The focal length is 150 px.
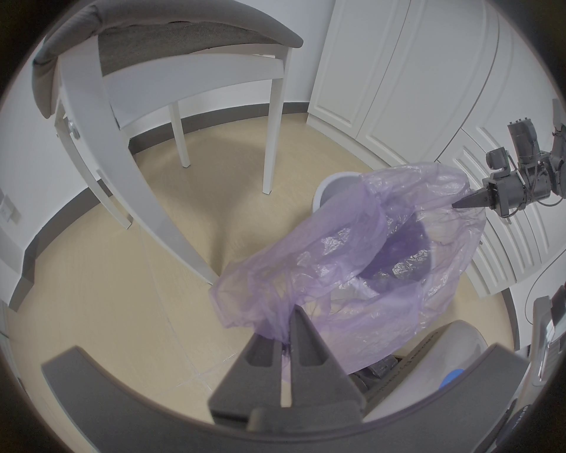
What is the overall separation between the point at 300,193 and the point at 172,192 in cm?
46.7

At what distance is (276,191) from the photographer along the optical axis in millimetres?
535

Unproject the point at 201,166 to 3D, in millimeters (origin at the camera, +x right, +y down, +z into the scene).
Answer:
(-332, -251, 557)

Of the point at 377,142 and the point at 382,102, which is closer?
the point at 382,102

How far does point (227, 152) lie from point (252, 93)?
0.511 metres

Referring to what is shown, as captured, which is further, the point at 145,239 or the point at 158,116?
the point at 158,116

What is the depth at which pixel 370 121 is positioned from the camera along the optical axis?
2.002 ft

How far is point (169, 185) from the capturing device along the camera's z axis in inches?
18.87

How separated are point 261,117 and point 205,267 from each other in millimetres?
1062

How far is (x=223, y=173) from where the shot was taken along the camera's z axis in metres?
0.549

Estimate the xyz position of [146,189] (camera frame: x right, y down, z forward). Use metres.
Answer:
(-0.112, -0.031, 0.097)

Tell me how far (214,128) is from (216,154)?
31.5 cm

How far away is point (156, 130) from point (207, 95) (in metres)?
0.326

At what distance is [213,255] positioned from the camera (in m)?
0.379

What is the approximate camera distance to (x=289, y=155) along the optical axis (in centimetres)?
67.7

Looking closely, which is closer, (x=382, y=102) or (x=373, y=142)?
(x=382, y=102)

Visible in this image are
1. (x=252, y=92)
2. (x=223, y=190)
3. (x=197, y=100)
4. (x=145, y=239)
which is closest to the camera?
(x=145, y=239)

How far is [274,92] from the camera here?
0.261m

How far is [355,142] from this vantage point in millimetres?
747

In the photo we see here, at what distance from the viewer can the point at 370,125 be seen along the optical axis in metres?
0.622

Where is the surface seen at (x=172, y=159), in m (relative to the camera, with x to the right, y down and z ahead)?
(-0.491, -0.302, 0.559)

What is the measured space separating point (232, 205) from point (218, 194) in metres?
0.071

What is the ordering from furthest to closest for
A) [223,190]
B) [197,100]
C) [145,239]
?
[197,100], [223,190], [145,239]
